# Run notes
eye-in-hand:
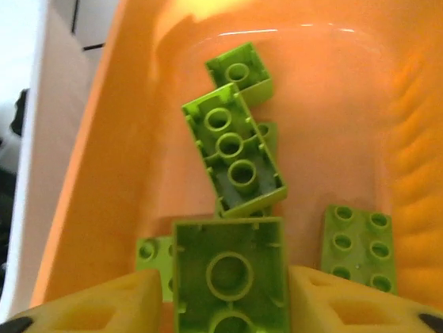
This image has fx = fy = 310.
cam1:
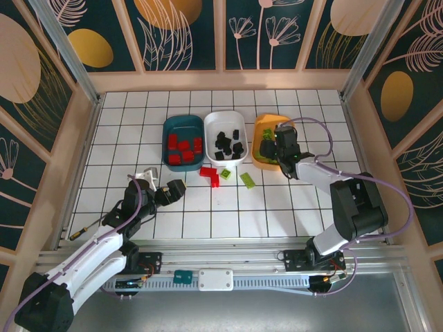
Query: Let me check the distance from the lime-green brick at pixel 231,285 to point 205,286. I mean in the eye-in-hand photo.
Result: Around 7 mm.
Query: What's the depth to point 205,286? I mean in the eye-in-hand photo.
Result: Around 91 mm.
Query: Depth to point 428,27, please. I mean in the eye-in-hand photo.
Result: Around 150 mm.
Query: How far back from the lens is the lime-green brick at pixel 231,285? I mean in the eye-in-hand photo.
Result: Around 91 mm.
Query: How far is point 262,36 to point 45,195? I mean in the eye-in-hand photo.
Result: Around 165 mm.
